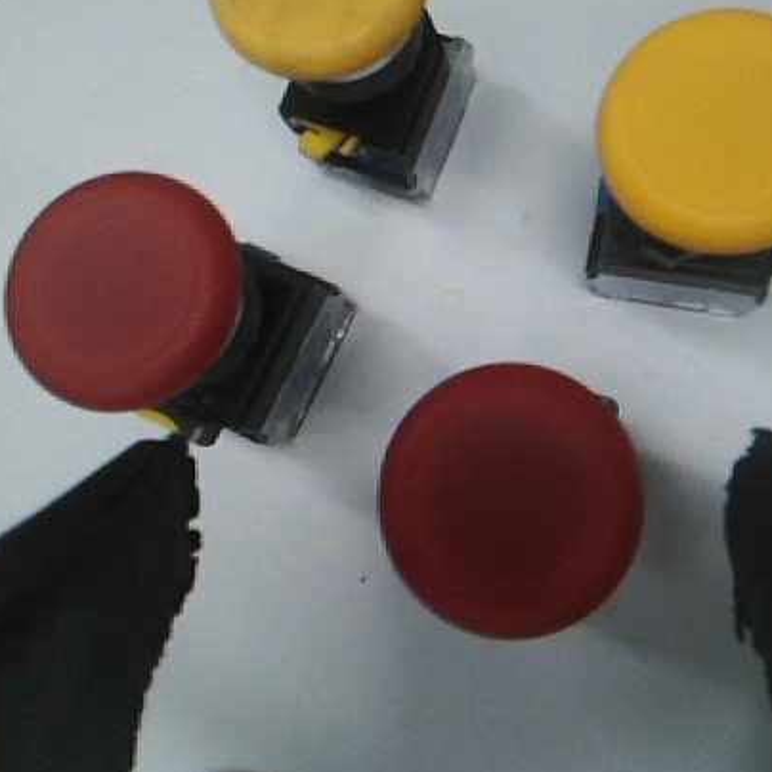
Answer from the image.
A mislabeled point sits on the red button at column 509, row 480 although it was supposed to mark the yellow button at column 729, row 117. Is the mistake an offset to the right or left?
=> left
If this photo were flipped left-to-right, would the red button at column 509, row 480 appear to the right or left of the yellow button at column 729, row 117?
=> right
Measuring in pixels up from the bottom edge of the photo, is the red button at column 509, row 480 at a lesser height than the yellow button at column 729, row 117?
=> yes
